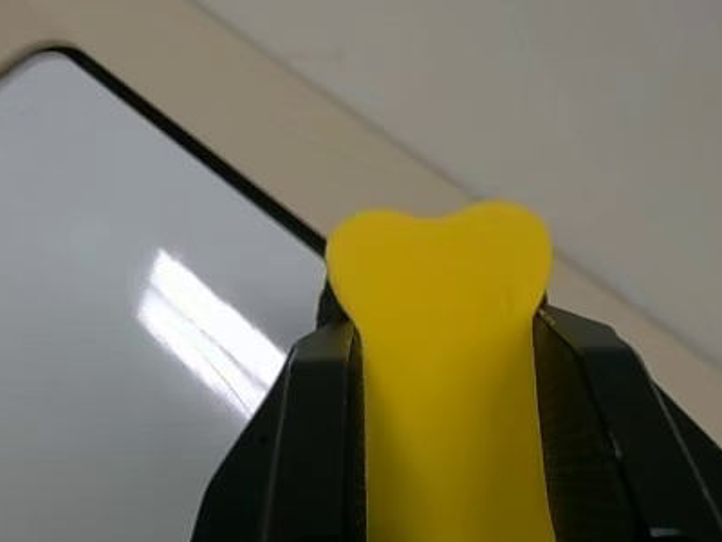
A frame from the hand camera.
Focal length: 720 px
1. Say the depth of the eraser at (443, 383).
Approximately 0.09 m.
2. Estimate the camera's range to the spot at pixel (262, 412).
Approximately 0.08 m.
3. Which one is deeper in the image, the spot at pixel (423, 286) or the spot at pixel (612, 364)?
The spot at pixel (423, 286).
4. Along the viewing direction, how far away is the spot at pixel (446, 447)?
Approximately 0.09 m.
